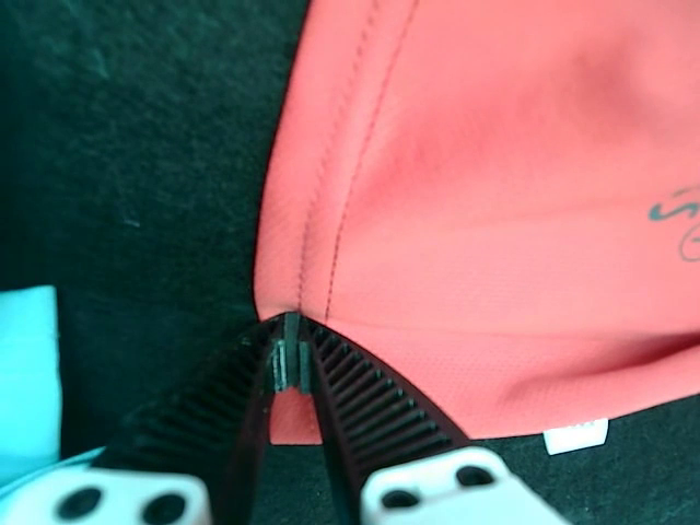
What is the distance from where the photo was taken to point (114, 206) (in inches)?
4.57

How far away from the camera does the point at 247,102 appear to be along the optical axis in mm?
112

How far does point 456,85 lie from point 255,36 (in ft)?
0.163

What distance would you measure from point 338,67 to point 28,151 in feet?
0.235

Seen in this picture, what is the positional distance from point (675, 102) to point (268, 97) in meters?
0.110

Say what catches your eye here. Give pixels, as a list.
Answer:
- little white tag (573, 438)

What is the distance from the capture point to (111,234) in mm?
119

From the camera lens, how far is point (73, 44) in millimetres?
101

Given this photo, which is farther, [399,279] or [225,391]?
[399,279]

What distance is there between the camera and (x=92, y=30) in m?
0.100

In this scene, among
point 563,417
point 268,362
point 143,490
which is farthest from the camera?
point 563,417

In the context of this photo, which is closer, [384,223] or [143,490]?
[143,490]

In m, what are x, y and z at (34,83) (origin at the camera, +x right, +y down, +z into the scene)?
(-0.067, -0.037, 0.104)

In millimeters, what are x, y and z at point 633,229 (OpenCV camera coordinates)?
(85, -9, 150)

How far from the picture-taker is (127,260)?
0.122 metres

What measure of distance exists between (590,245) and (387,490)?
0.347 ft

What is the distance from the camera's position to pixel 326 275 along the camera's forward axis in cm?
12.9

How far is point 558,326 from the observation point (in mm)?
155
